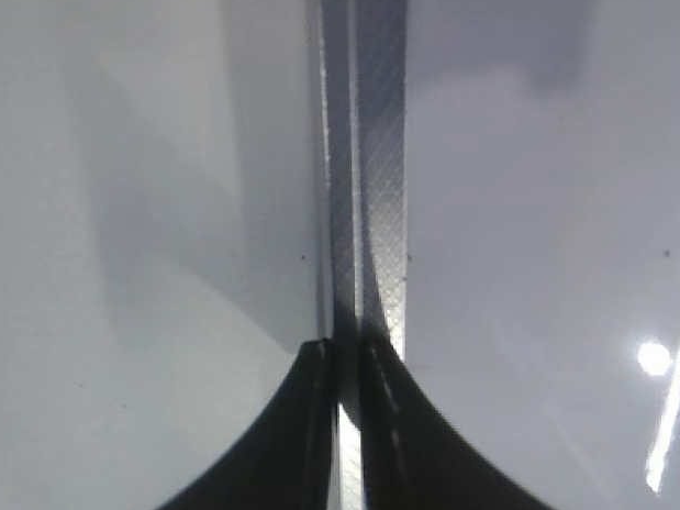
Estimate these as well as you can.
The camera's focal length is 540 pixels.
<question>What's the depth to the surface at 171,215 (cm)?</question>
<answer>Roughly 10.1 centimeters from the viewpoint.</answer>
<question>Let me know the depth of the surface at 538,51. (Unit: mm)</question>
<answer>Maybe 96 millimeters.</answer>
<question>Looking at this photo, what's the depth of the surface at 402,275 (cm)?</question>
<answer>I'd estimate 10.7 centimeters.</answer>
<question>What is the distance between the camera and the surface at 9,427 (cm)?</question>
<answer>It's roughly 11.4 centimeters from the lens.</answer>
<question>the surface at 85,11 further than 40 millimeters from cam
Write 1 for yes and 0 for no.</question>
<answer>1</answer>
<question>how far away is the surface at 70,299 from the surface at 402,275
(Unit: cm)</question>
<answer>~6.4 centimeters</answer>
